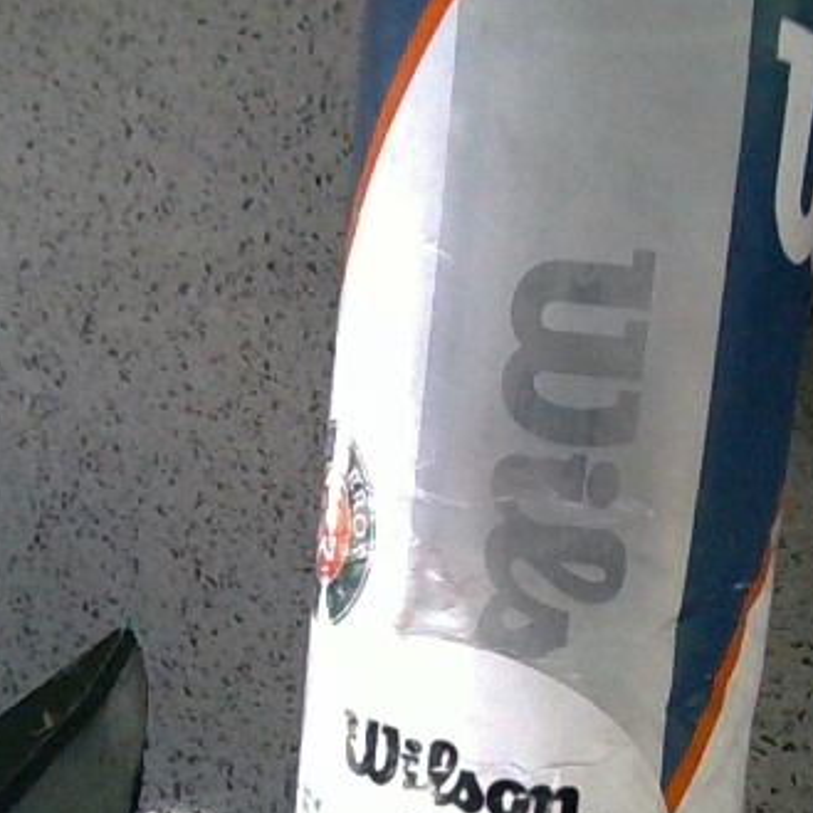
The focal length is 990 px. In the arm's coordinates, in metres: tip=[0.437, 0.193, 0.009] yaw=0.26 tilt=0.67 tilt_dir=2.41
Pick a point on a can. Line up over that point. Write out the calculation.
Can: pixel (564, 458)
Going straight down, the gripper lands at: (589, 631)
Gap right in the picture ~ -0.003 m
Gap up in the picture ~ 0.020 m
Picture right, in the arm's axes = (cos(yaw), sin(yaw)) = (cos(0.26), sin(0.26)) = (0.966, 0.257)
Picture up, in the arm's axes = (-sin(yaw), cos(yaw)) = (-0.257, 0.966)
Move = gap right * picture right + gap up * picture up = -0.003 * (0.966, 0.257) + 0.020 * (-0.257, 0.966) = (-0.008, 0.019) m
New position = tip + move = (0.437, 0.193) + (-0.008, 0.019) = (0.429, 0.212) m
Length of the move = sqrt((-0.008)**2 + 0.019**2) = 0.021 m
Lined up before the move (within 0.02 m)? 0.021 >= 0.02, so no
